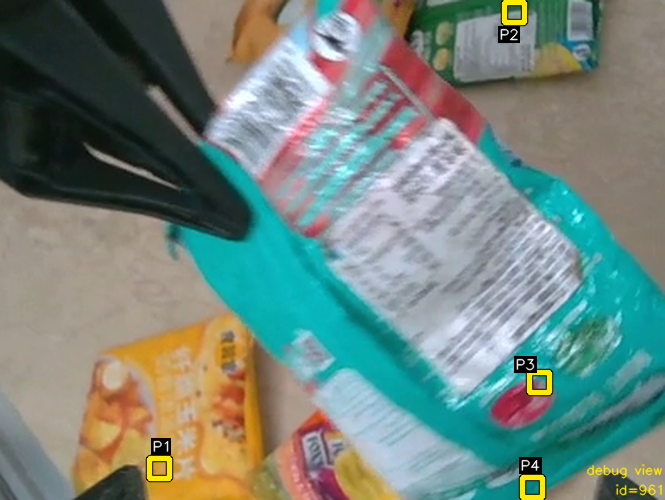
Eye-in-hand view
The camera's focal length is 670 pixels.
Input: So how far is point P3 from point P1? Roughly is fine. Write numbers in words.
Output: Three hundred twenty-six millimetres
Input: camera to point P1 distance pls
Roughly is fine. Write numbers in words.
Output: Four hundred twenty-six millimetres
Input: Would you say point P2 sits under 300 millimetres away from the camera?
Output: No
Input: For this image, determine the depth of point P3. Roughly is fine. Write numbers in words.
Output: One hundred sixty-four millimetres
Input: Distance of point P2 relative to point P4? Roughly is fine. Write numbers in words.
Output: Three hundred ninety-two millimetres
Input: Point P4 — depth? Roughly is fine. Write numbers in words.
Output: One hundred eighty-nine millimetres
